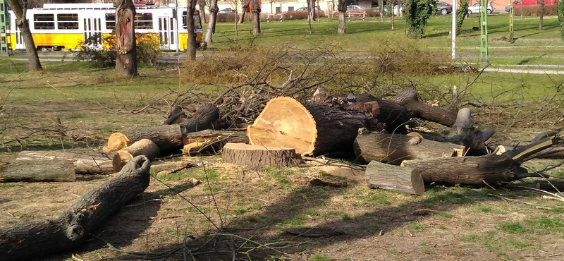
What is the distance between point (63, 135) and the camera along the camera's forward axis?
9.64m

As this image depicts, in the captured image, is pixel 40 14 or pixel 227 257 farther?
pixel 40 14

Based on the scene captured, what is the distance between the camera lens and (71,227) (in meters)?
5.06

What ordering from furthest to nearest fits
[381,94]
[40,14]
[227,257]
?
[40,14]
[381,94]
[227,257]

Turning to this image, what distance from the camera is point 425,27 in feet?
142

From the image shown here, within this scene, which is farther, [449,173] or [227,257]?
[449,173]

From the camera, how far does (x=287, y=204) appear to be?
6559 millimetres

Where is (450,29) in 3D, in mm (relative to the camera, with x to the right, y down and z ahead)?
(10649, -6336, 42125)

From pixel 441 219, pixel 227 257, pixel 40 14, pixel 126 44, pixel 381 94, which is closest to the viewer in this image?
pixel 227 257

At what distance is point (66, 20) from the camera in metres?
38.2

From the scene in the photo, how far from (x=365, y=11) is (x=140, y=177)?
6676 centimetres

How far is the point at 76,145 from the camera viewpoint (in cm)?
951

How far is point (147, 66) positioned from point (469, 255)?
2172 cm

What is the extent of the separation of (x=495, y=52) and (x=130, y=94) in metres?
19.5

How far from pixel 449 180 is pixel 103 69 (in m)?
20.1

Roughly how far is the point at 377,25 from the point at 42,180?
47164mm

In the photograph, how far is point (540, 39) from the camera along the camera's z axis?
36.7m

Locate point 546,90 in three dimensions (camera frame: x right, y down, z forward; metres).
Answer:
(6.16, -0.93, 15.54)

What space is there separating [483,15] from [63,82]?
15321mm

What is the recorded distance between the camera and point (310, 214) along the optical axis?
243 inches

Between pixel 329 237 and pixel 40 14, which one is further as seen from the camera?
pixel 40 14

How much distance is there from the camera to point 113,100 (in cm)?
1590

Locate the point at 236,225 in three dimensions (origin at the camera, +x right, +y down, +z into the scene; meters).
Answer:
(-0.39, 0.82, 5.80)
